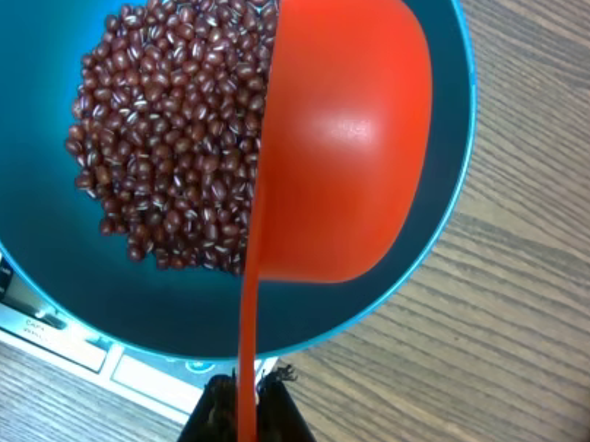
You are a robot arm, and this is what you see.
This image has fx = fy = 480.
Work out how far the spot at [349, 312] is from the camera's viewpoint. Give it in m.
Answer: 0.160 m
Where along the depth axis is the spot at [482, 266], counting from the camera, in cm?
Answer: 27.0 cm
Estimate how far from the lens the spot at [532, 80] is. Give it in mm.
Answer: 264 mm
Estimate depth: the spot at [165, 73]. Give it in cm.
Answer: 18.5 cm
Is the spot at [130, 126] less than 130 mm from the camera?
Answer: no
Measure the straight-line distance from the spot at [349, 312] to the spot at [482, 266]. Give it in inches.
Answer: 5.5 in
